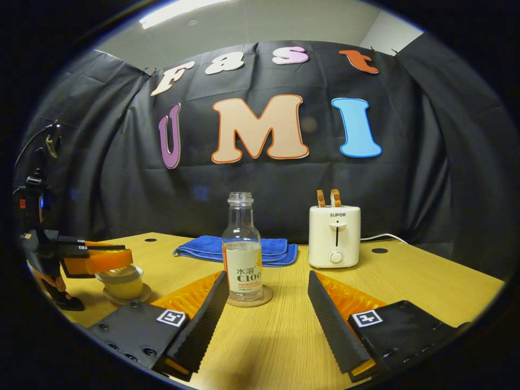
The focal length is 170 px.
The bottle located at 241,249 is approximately 5.5 cm in width.
